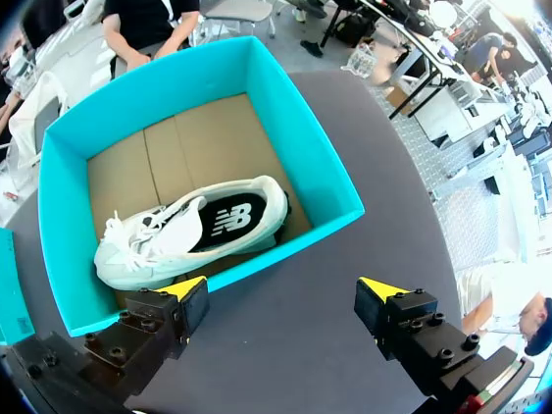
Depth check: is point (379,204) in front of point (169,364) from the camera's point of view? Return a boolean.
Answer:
False
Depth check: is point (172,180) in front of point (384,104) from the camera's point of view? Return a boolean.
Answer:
True
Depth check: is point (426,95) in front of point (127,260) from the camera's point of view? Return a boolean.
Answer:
False
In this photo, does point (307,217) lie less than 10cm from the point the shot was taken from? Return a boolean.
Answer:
False
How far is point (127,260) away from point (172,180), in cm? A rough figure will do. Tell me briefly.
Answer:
Approximately 15cm.
